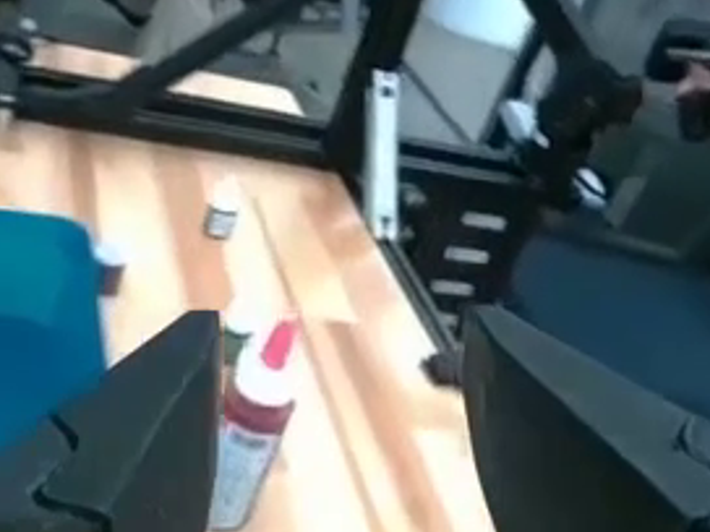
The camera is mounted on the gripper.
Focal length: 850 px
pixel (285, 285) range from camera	62.6 cm
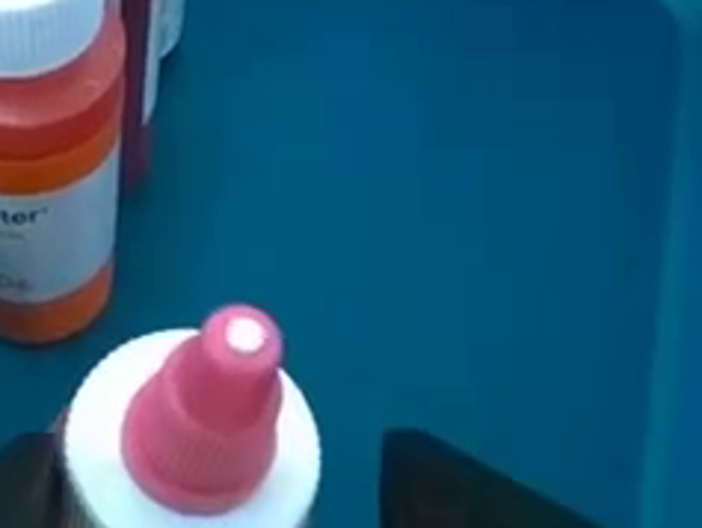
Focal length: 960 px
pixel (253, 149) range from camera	24.6 cm
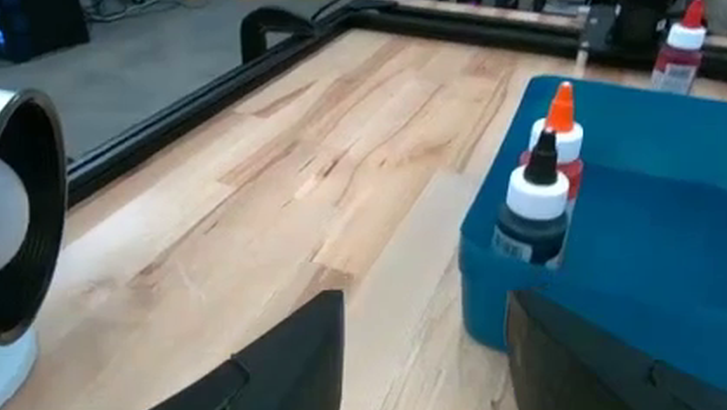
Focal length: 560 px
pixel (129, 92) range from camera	291.6 cm
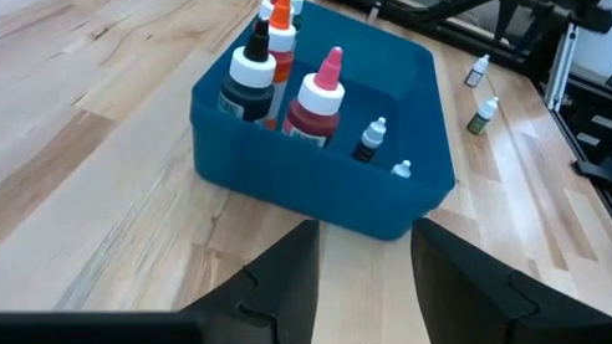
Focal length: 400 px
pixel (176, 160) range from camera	30.9 cm
